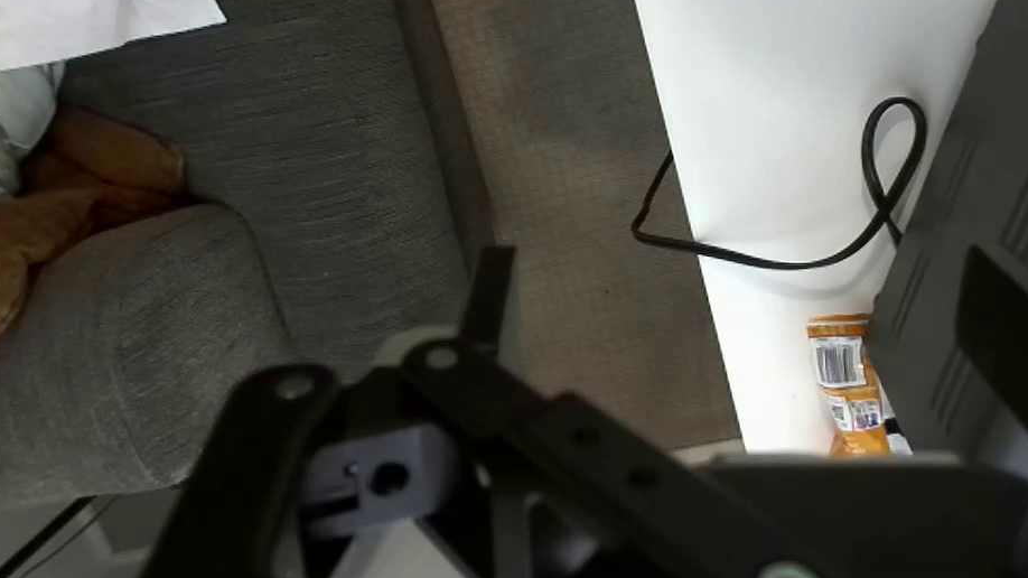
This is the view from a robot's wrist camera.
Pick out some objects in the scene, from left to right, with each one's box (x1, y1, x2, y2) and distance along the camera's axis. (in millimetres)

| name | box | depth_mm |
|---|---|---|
| black power cord | [630, 96, 927, 271] | 489 |
| orange packet | [807, 314, 891, 456] | 506 |

